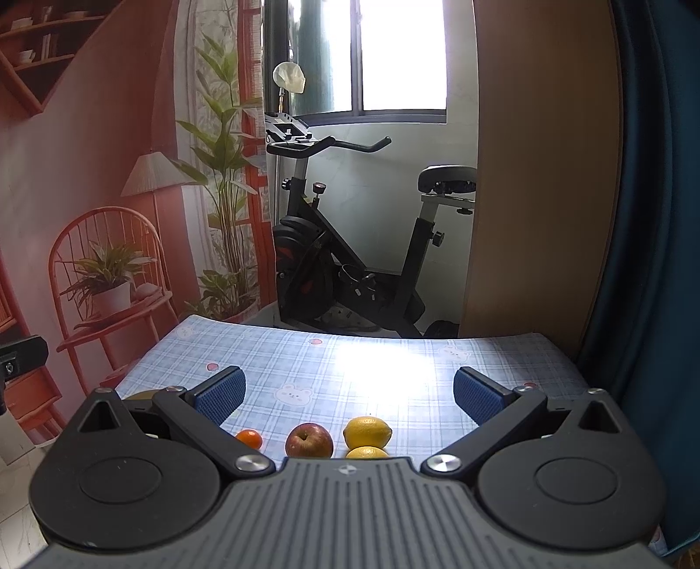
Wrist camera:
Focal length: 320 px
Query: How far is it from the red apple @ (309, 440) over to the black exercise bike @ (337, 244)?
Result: about 987 mm
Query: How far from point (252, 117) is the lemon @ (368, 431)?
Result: about 1137 mm
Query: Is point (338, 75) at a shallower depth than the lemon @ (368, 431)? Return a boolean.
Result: false
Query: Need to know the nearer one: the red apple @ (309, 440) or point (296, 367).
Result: the red apple @ (309, 440)
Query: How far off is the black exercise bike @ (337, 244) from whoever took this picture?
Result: about 1299 mm
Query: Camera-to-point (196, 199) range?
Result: about 1009 mm
